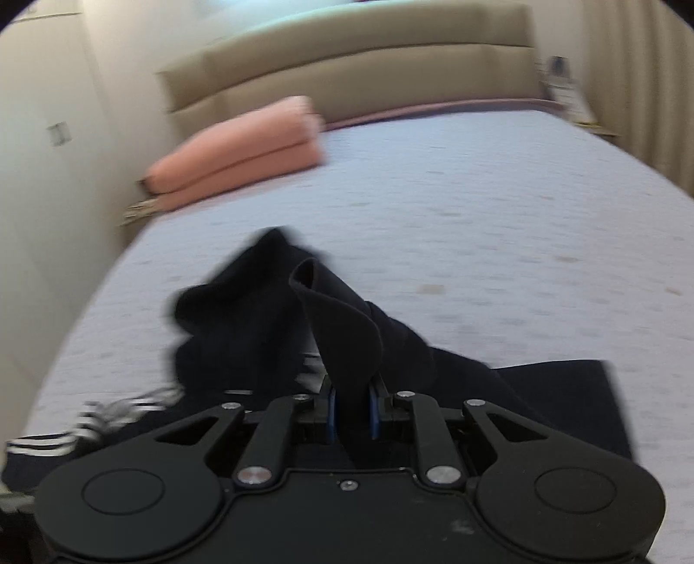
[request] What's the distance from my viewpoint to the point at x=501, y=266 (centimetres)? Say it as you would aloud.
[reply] forty-two centimetres
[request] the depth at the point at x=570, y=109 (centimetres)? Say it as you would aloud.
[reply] one hundred twenty-three centimetres
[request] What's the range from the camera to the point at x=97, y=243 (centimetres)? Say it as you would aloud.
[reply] one hundred thirty-one centimetres
